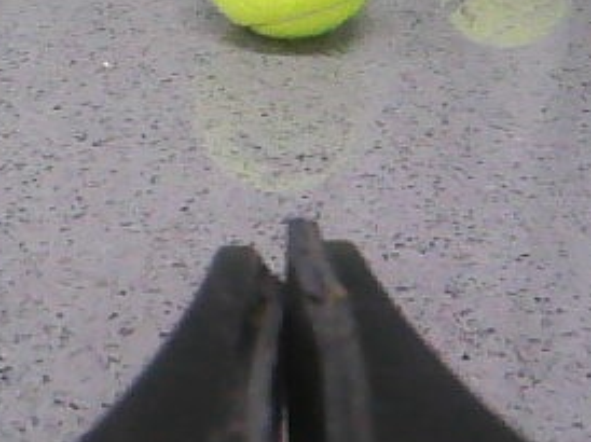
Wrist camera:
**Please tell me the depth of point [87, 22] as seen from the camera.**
38.9 cm

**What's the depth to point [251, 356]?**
9.5 cm

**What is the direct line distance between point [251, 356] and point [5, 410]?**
13.7 cm

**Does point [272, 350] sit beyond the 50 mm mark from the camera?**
yes

